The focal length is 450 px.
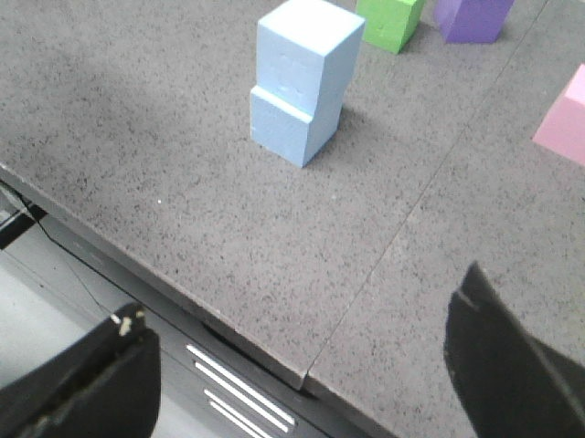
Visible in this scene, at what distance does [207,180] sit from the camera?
15.41 inches

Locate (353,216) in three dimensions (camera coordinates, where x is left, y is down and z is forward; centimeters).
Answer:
(-5.4, 0.7, 38.1)

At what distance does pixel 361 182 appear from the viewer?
1.321ft

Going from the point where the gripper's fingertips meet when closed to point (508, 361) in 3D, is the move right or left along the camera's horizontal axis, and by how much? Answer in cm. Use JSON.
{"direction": "right", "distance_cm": 3.8}

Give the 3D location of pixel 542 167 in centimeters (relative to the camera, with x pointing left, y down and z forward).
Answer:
(-23.8, -3.9, 42.8)

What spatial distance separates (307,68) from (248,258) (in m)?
0.15

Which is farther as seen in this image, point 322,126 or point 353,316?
point 322,126

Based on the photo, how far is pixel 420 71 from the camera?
0.50 m

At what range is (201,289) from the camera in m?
0.33

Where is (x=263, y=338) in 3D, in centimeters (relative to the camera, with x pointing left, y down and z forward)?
(1.8, 9.2, 31.6)

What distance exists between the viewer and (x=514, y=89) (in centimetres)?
49.1

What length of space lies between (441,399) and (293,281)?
127mm

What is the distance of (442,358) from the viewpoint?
31.7cm

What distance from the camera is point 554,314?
0.34 metres

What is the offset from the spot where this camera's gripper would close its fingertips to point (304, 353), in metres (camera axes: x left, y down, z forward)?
(-0.007, 0.069, 0.196)

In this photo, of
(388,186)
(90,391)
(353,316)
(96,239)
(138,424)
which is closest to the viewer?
(90,391)

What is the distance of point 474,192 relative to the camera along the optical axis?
405 mm

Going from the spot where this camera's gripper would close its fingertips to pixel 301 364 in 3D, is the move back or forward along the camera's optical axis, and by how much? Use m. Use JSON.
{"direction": "forward", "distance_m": 0.191}

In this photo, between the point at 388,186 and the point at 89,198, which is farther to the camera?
the point at 388,186

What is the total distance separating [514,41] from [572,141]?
182 millimetres

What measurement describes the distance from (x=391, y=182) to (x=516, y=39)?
0.960ft

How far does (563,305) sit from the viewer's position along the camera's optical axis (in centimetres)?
34.7

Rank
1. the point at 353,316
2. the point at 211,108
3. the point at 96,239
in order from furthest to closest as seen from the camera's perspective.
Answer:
the point at 211,108
the point at 96,239
the point at 353,316

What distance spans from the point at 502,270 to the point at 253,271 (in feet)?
0.65

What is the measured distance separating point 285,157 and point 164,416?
817 mm

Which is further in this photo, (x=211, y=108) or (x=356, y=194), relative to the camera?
(x=211, y=108)

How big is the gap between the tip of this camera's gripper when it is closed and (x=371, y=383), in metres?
0.21
